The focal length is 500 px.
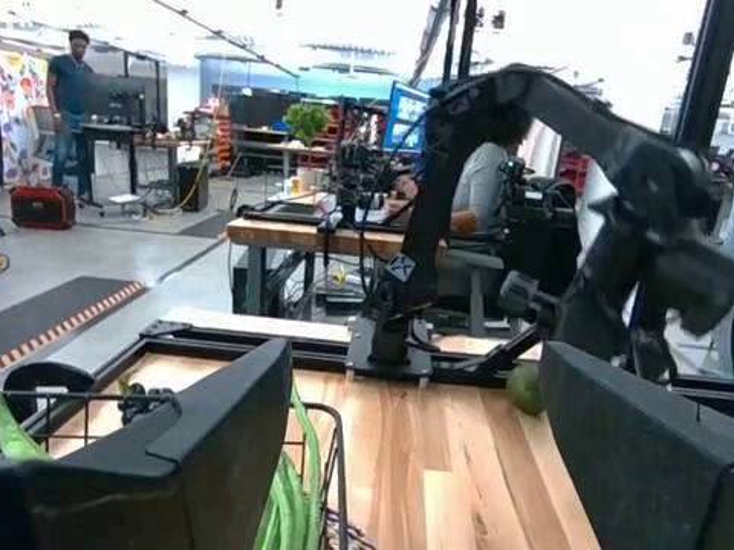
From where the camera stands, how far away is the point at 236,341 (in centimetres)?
79.4

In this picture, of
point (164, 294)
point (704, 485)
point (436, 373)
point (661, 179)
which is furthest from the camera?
point (164, 294)

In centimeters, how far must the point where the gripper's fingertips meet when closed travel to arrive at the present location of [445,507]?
44.5

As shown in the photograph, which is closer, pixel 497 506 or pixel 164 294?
pixel 497 506

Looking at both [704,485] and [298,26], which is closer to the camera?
[704,485]

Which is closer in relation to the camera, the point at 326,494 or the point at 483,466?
the point at 326,494

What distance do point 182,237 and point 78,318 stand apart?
6.974 ft

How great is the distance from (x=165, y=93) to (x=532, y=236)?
480.2 centimetres

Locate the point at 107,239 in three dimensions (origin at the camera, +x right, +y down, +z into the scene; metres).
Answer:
(-2.431, -0.336, 4.698)

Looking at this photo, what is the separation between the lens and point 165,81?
5232 mm

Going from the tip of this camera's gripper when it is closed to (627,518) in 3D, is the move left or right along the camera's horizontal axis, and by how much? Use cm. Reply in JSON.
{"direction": "right", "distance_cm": 2.7}

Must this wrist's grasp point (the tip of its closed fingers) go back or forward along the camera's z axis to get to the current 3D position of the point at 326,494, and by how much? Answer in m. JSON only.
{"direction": "forward", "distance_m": 0.367}

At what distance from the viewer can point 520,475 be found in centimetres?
54.9

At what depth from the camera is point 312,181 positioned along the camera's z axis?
2.326m

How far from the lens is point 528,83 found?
56.1cm

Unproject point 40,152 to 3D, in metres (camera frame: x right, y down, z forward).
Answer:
(-3.267, -1.232, 5.016)

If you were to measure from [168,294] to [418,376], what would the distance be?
3097mm

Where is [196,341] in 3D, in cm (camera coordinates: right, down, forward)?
(-26.5, 10.4, 77.6)

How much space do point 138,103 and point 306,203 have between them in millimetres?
3923

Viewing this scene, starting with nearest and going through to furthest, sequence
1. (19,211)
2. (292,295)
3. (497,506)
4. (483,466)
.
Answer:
(497,506) → (483,466) → (292,295) → (19,211)

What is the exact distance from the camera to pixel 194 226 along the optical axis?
5288mm

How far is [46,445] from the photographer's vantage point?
53.5 cm

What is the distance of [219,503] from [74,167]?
19.559ft

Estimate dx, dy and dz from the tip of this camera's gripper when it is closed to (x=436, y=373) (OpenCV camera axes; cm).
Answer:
(9.2, 12.9, 63.4)

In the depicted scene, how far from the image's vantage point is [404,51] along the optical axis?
5.009 meters

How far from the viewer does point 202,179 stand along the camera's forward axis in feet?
18.257

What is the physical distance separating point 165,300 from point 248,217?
1729 millimetres
